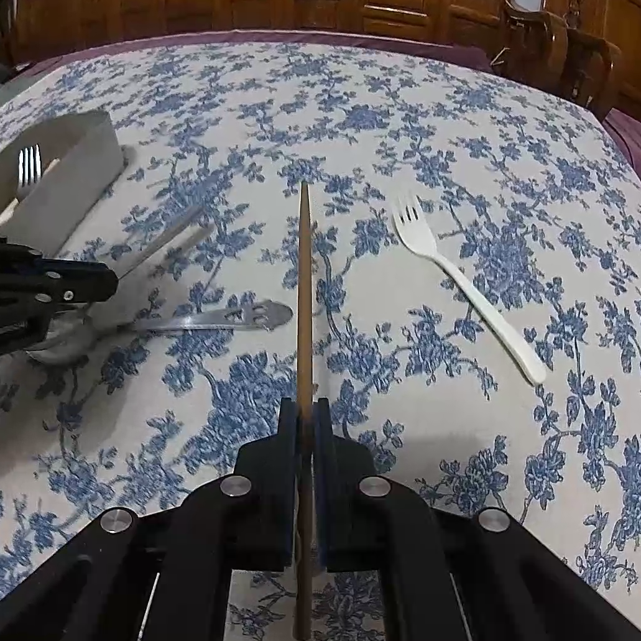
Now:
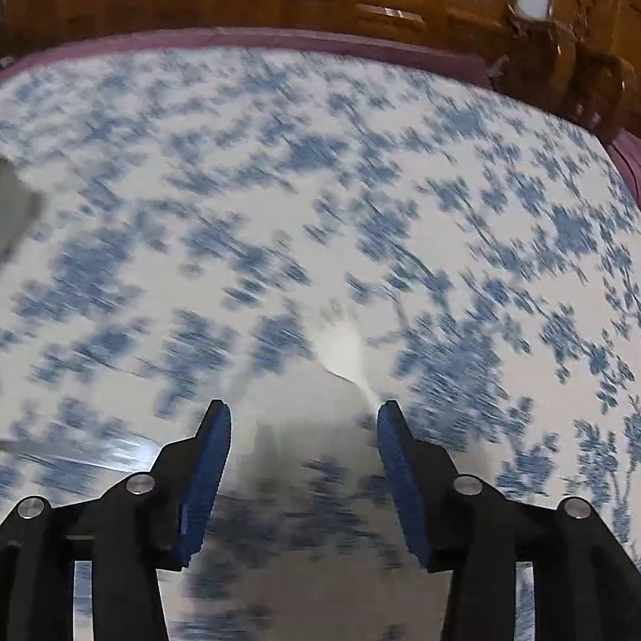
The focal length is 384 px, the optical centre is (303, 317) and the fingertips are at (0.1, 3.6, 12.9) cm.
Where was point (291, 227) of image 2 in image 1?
[362, 165]
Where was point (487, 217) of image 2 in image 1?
[507, 163]
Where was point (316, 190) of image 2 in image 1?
[374, 142]
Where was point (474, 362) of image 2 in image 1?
[515, 252]
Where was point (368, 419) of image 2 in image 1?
[450, 282]
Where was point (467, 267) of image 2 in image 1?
[499, 194]
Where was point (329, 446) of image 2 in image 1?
[425, 299]
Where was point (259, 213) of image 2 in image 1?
[333, 155]
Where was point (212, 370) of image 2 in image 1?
[324, 254]
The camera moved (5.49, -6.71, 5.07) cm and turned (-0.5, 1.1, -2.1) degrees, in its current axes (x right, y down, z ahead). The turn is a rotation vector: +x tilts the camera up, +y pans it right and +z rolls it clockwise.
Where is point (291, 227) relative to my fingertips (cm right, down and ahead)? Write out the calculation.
Same point in image 1: (362, 165)
Lens distortion: too large to triangulate
Estimated depth ≈ 24.2 cm
Right of the camera = (x - centre x) * depth / focal length = (291 - 303) * 24.2 / 384 = -0.8 cm
Down from the camera = (y - centre y) * depth / focal length = (227 - 317) * 24.2 / 384 = -5.7 cm
From the fingertips = (right, down, depth) - fingertips = (-0.8, -5.7, 24.2) - (0.1, 3.6, 12.9) = (-0.9, -9.3, 11.3) cm
Between the fingers? no
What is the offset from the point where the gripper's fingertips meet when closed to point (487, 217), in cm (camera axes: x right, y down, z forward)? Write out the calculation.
Same point in image 1: (507, 163)
Lens distortion: too large to triangulate
Estimated depth ≈ 26.0 cm
Right of the camera ≈ 14.0 cm
Down from the camera ≈ -7.6 cm
From the fingertips = (right, down, depth) - fingertips = (14.0, -7.6, 26.0) - (0.1, 3.6, 12.9) = (13.9, -11.2, 13.1) cm
Between the fingers? no
